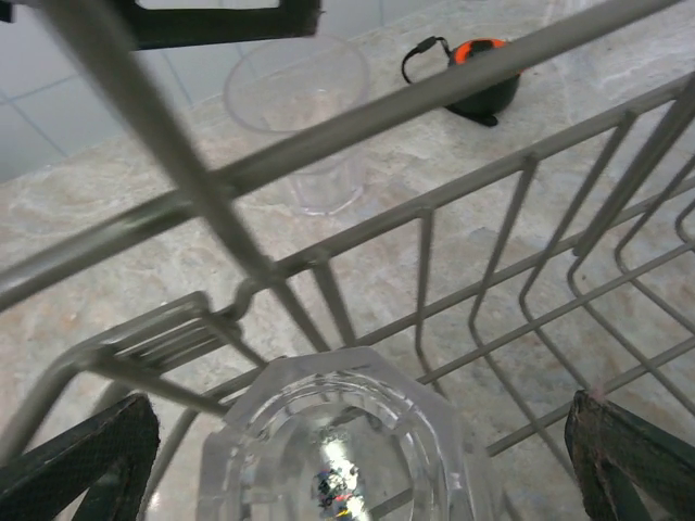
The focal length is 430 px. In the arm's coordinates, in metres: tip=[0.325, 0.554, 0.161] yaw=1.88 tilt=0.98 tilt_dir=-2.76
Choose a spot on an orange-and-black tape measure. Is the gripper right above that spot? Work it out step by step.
Orange-and-black tape measure: pixel (484, 104)
Spot straight below the gripper: (391, 467)
Gap right in the picture: about 0.081 m
Gap up in the picture: about 0.241 m
Picture right, in the arm's axes = (cos(yaw), sin(yaw)) = (cos(1.88), sin(1.88)) = (-0.304, 0.953)
Picture up, in the arm's axes = (-sin(yaw), cos(yaw)) = (-0.953, -0.304)
Move = gap right * picture right + gap up * picture up = 0.081 * (-0.304, 0.953) + 0.241 * (-0.953, -0.304) = (-0.254, 0.004) m
Goal = tip + move = (0.325, 0.554) + (-0.254, 0.004) = (0.071, 0.558) m
Length of the move = sqrt((-0.254)^2 + 0.004^2) = 0.254 m
Lined up (within 0.02 m)? 0.254 >= 0.02, so no
